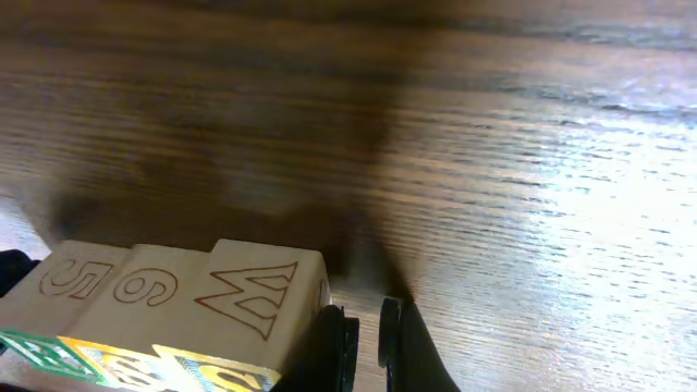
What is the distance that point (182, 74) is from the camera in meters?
0.065

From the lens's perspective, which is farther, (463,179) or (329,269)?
(329,269)

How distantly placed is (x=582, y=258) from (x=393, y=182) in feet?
0.137

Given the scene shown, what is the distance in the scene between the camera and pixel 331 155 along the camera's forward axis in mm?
69

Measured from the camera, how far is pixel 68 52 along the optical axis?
2.66 inches

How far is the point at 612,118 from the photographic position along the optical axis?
0.173ft

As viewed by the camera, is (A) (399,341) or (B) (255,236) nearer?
(A) (399,341)

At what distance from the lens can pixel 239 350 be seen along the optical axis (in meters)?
0.073

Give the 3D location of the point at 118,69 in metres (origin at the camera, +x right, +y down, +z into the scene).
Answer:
(-0.044, -0.024, 0.067)

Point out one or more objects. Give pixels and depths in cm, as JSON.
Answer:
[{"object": "W-sided cube", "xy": [256, 299], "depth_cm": 8.0}]

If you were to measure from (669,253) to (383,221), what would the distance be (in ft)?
0.177

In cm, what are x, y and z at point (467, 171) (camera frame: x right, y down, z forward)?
(2.2, -0.4, 6.4)

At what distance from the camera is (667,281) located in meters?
0.070

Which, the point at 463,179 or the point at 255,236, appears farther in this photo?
the point at 255,236

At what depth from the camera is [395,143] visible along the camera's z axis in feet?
0.210

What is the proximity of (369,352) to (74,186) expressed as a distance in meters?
0.101

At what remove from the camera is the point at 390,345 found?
0.075 metres

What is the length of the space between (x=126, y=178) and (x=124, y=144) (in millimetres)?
11
